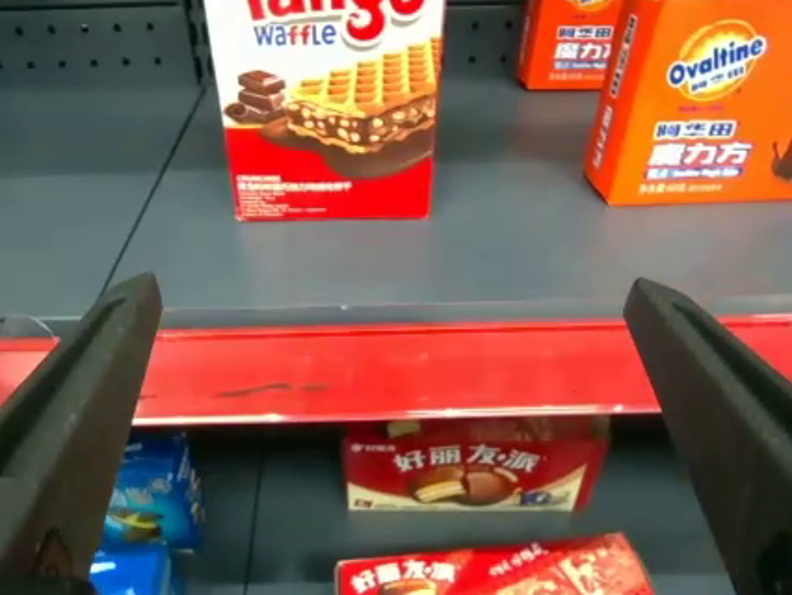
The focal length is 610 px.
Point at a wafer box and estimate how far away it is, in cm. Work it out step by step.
Position in the image: (326, 43)
Endpoints: (220, 100), (437, 100)
Span in the image = 437 - 220 = 217 px
Physical span ≈ 9.6 cm
Distance = focal length × physical span / span in the image = 610 × 9.6 / 217 = 27.0 cm
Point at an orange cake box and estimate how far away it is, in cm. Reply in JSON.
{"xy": [776, 97], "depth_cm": 27.2}
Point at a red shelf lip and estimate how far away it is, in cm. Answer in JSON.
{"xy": [391, 370], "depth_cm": 24.9}
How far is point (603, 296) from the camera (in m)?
0.246
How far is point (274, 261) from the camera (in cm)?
27.7
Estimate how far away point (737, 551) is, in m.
0.088
